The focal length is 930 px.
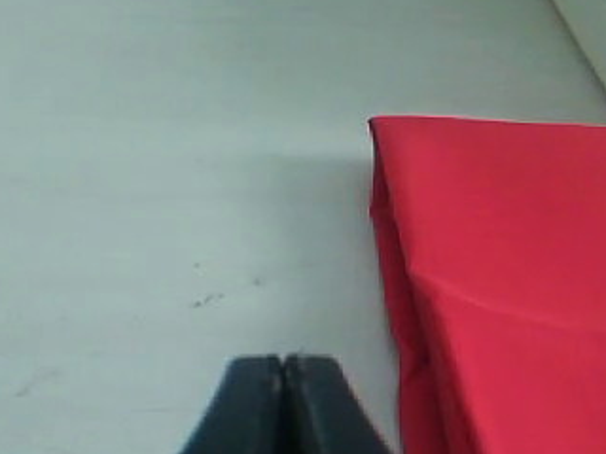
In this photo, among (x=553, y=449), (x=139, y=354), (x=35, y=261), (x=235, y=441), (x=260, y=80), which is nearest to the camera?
(x=235, y=441)

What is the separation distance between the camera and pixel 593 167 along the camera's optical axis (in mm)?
425

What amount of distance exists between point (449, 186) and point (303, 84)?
14.5 cm

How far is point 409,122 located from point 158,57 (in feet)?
0.566

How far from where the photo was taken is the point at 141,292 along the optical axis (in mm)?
379

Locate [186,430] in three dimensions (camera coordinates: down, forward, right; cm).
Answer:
(7.0, 32.7, -4.0)

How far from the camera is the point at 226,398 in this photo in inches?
4.04

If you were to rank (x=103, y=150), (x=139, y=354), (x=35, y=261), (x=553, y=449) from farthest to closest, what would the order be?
1. (x=103, y=150)
2. (x=35, y=261)
3. (x=139, y=354)
4. (x=553, y=449)

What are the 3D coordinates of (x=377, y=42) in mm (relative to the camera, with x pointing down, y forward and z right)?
(-111, 558, 45)

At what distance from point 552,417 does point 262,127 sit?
0.220 m

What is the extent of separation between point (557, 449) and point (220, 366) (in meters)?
0.122

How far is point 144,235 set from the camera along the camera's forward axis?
0.406 meters

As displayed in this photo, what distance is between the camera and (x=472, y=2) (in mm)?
608

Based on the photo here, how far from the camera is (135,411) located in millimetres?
332

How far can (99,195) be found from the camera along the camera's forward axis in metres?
0.427

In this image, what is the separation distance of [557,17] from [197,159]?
0.274 metres

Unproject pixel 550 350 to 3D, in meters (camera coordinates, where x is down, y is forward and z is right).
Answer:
(0.045, 0.349, 0.091)

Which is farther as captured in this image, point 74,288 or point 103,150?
point 103,150

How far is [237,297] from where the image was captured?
37.9cm

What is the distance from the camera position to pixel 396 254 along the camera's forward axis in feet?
1.304

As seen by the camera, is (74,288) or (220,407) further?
(74,288)

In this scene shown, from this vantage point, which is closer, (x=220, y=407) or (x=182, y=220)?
(x=220, y=407)
